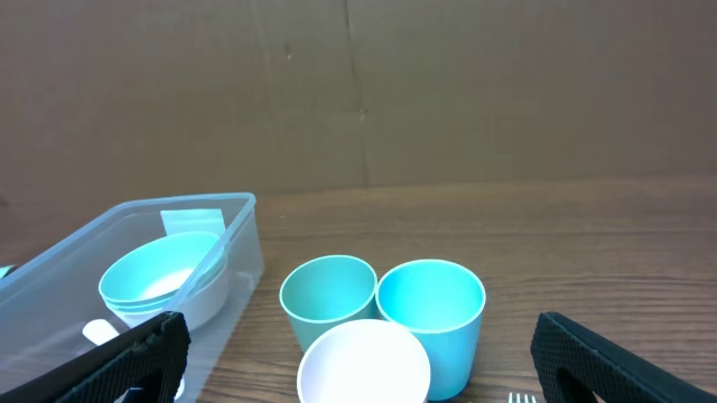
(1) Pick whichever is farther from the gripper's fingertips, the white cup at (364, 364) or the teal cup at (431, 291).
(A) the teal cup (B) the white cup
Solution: (A) the teal cup
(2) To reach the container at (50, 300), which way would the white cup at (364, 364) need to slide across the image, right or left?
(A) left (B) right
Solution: (A) left
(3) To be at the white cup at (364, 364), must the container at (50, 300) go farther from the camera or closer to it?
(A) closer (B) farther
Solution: (A) closer
